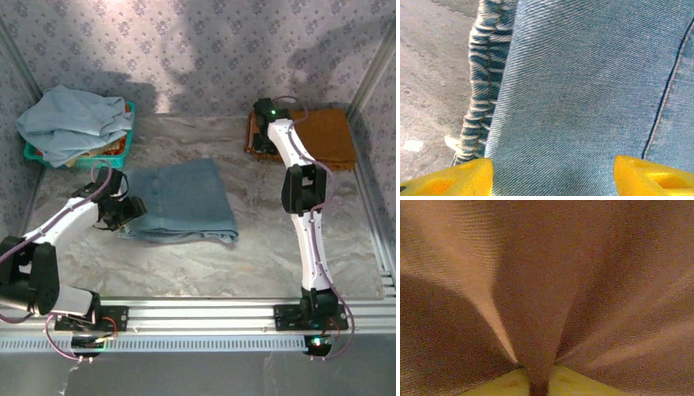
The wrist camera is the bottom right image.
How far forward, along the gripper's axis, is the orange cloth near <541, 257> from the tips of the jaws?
About 0.3 inches.
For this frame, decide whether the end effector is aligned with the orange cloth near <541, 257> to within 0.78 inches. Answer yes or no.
No.
